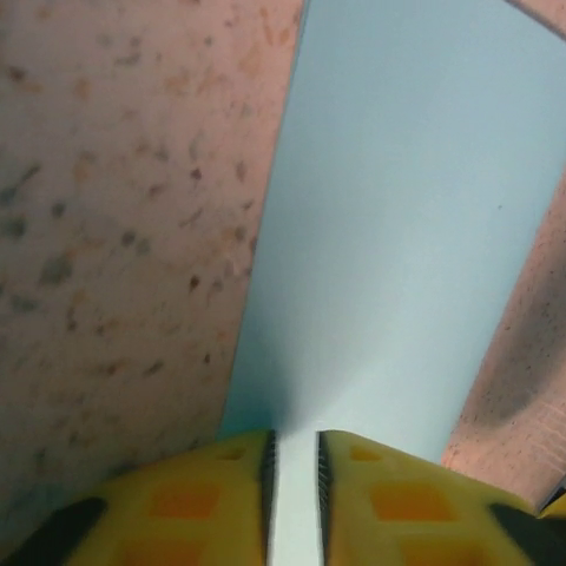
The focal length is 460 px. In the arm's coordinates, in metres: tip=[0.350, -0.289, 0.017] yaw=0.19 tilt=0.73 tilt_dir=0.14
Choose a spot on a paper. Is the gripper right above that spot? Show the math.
Paper: pixel (435, 112)
Spot straight below the gripper: (284, 440)
Gap right in the picture ~ 0.037 m
Gap up in the picture ~ 0.061 m
Picture right, in the arm's axes = (cos(yaw), sin(yaw)) = (cos(0.19), sin(0.19)) = (0.982, 0.189)
Picture up, in the arm's axes = (-sin(yaw), cos(yaw)) = (-0.189, 0.982)
Move = gap right * picture right + gap up * picture up = 0.037 * (0.982, 0.189) + 0.061 * (-0.189, 0.982) = (0.025, 0.067) m
Goal = tip + move = (0.350, -0.289) + (0.025, 0.067) = (0.375, -0.222) m
Length of the move = sqrt(0.025**2 + 0.067**2) = 0.072 m
Lined up (within 0.02 m)? 0.072 >= 0.02, so no
